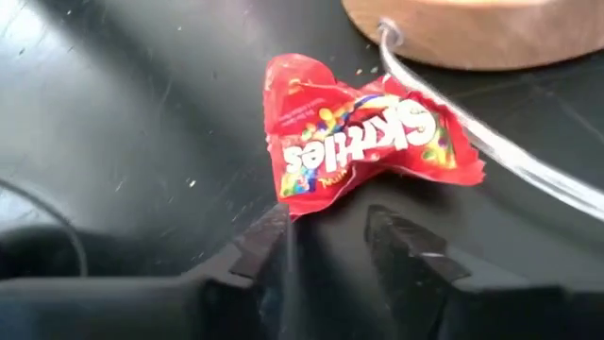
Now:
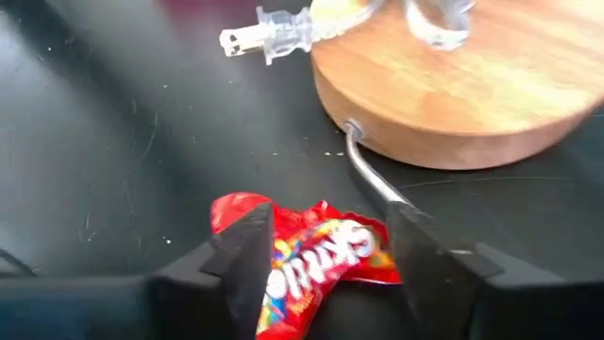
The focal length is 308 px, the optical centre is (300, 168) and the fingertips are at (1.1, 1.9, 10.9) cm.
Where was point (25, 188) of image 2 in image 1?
[56, 148]
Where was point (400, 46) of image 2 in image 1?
out of view
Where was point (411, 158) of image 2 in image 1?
[464, 58]
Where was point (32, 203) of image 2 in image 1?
[64, 161]
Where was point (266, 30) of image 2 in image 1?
out of view
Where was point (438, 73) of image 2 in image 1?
out of view
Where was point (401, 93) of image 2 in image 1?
out of view
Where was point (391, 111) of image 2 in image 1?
out of view
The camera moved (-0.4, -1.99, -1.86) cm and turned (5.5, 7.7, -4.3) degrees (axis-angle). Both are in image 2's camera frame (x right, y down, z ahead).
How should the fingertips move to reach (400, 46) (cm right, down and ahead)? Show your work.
Same point in image 1: out of view, so can't triangulate
Depth ~ 13.0 cm
Right of the camera = (x - centre x) * depth / focal length = (400 - 300) * 13.0 / 308 = 4.2 cm
Down from the camera = (y - centre y) * depth / focal length = (46 - 168) * 13.0 / 308 = -5.1 cm
Offset = (right, down, depth) - fingertips = (4.2, -5.1, 13.0) - (1.1, 1.9, 10.9) = (3.1, -7.0, 2.1) cm
Between the fingers? no
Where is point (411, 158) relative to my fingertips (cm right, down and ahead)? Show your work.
Same point in image 1: (464, 58)
Lens distortion: small
Corrected for the turn = (464, 58) rotated by (-5.5, -7.7, 4.3) degrees = (417, 106)
Shift in y = 106 - 158 = -52 px
Pixels from centre = 106 - 168 = -62 px
Depth = (focal length * move down - pixels from centre * move ahead) / shift = (308 * (-1.99) - (-62) * (-1.86)) / (-52) = (-612.92 - 115.32) / (-52) = -728.24 / (-52) = 14.0 cm
Right of the camera = (x - centre x) * depth / focal length = (411 - 300) * 14.0 / 308 = 5.0 cm
Down from the camera = (y - centre y) * depth / focal length = (158 - 168) * 14.0 / 308 = -0.5 cm
Offset = (right, down, depth) - fingertips = (5.0, -0.5, 14.0) - (1.1, 1.9, 10.9) = (3.9, -2.4, 3.1) cm
Between the fingers? no
